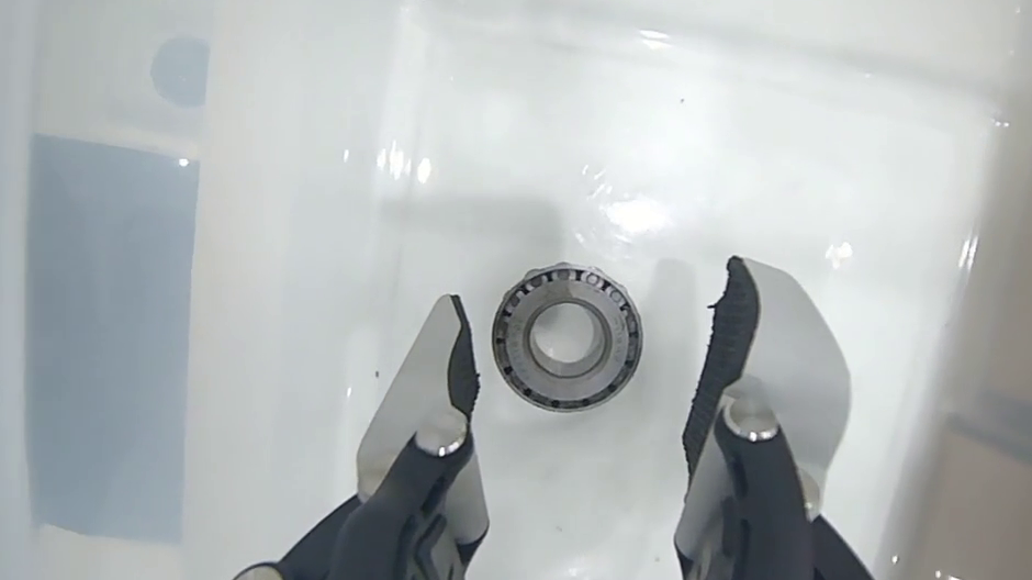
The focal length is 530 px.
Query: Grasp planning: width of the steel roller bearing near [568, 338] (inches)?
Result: roughly 1.5 inches
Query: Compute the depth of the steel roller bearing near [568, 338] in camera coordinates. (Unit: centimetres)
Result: roughly 14.0 centimetres
